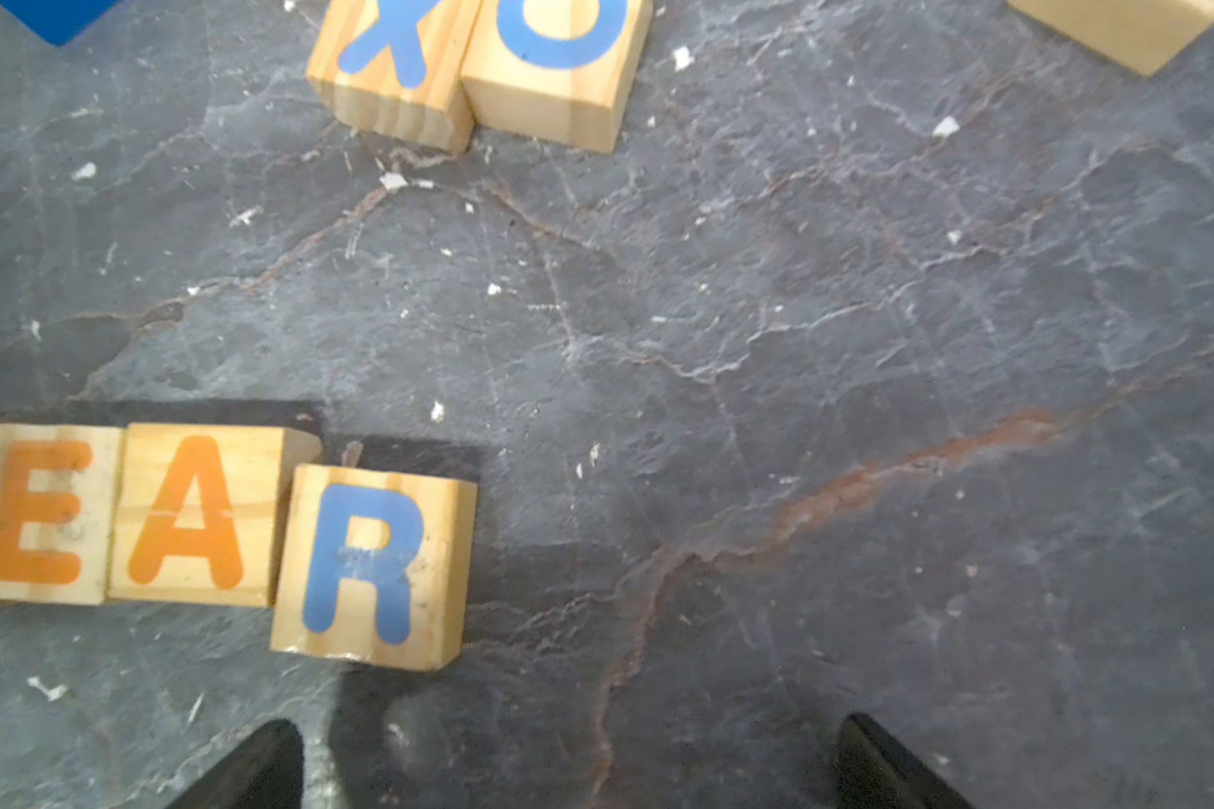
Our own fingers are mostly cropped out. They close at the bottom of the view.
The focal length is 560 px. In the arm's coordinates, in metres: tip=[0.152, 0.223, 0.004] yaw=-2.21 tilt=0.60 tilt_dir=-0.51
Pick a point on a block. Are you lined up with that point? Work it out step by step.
Block: pixel (379, 530)
Spot straight below the gripper: (575, 755)
Offset right in the picture ≈ -0.031 m
Offset up in the picture ≈ 0.037 m
Picture right, in the arm's axes = (cos(yaw), sin(yaw)) = (cos(-2.21), sin(-2.21)) = (-0.597, -0.803)
Picture up, in the arm's axes = (-sin(yaw), cos(yaw)) = (0.803, -0.597)
Move = offset right · picture right + offset up · picture up = -0.031 · (-0.597, -0.803) + 0.037 · (0.803, -0.597) = (0.048, 0.003) m
New position = tip + move = (0.152, 0.223) + (0.048, 0.003) = (0.200, 0.226) m
Length of the move = √(0.048² + 0.003²) = 0.048 m
Lined up (within 0.02 m)? 0.048 ≥ 0.02, so no
